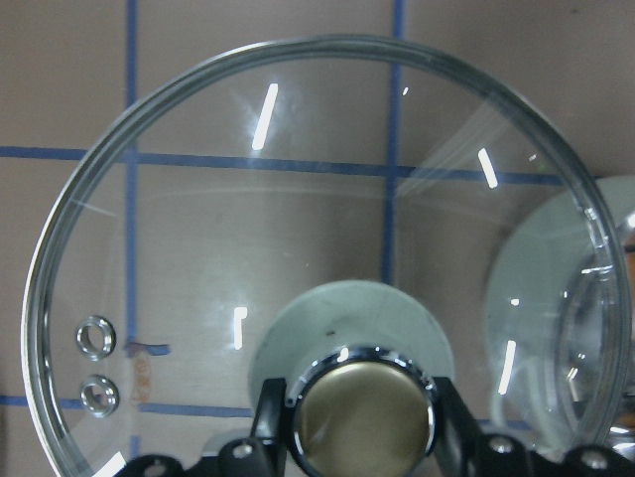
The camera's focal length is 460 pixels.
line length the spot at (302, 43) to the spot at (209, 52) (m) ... 0.273
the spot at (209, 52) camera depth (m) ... 0.412
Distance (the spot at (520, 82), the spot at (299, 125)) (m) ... 0.203
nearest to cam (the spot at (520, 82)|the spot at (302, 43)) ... spot at (302, 43)
